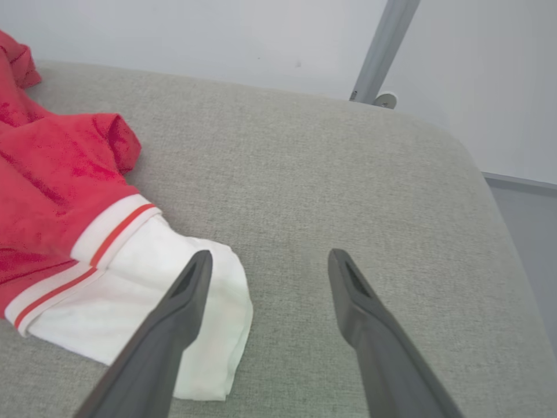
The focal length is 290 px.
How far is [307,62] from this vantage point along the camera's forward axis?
45.8 cm

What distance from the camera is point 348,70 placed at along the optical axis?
1.540 feet

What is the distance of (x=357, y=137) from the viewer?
303 mm

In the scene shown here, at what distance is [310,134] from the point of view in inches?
11.47

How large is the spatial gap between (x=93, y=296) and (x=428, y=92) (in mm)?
623

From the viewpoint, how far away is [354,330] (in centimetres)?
8.3

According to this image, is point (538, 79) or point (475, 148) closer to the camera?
point (538, 79)

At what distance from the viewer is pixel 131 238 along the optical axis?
16.0 cm

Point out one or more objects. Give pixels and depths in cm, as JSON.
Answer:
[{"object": "metal pole", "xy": [383, 52], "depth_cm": 47.6}]

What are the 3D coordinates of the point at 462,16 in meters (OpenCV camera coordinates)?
(0.287, -0.300, 0.446)

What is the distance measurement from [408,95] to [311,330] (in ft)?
1.73

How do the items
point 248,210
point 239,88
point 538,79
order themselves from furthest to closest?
point 538,79
point 239,88
point 248,210

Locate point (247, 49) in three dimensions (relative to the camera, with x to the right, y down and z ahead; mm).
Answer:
(-48, -248, 438)

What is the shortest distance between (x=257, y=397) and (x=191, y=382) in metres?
0.04

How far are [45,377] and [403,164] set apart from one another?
1.072 ft

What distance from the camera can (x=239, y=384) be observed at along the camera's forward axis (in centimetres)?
16.8

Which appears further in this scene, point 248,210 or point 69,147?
point 248,210

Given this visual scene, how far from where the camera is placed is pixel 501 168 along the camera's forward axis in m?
0.74
